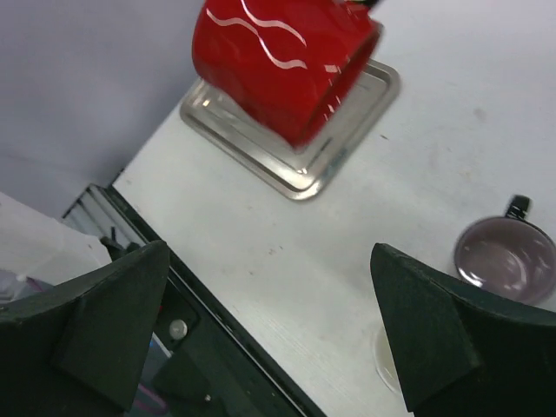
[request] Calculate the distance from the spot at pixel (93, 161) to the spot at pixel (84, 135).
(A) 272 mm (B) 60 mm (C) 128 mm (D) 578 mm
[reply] B
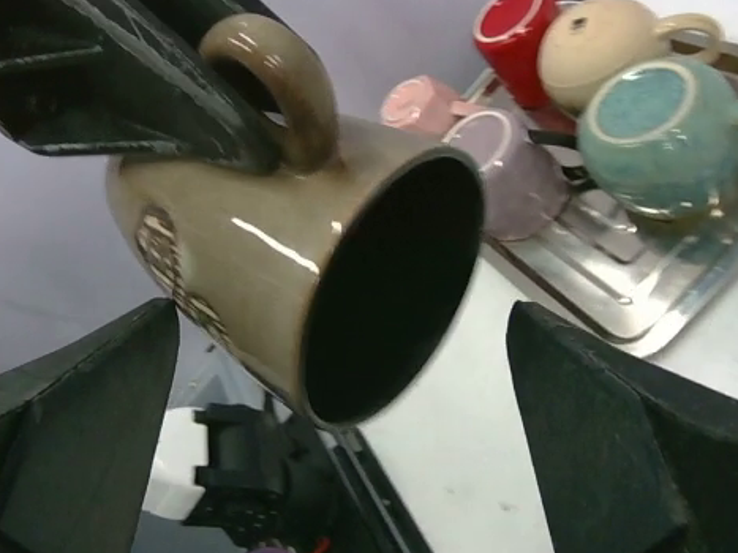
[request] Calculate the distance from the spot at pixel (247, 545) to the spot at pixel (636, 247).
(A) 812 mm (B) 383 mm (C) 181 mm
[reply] B
